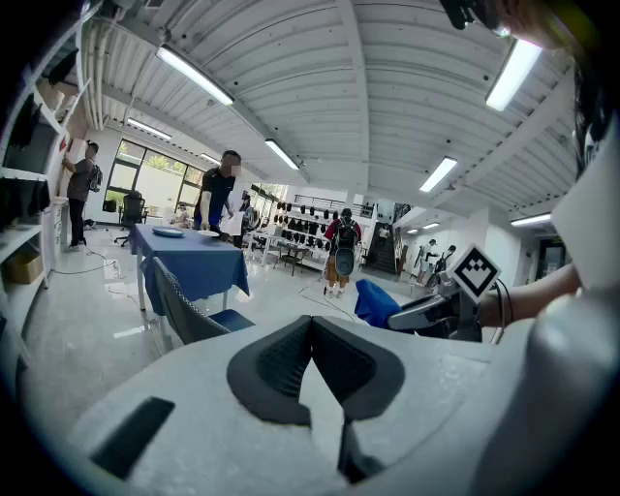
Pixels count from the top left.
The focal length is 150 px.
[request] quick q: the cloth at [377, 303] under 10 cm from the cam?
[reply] no
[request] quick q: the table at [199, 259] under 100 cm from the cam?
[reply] yes
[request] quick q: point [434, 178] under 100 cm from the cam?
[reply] no
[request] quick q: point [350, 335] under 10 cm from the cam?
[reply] yes
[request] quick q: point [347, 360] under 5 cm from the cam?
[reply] no
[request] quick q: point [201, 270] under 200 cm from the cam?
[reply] yes
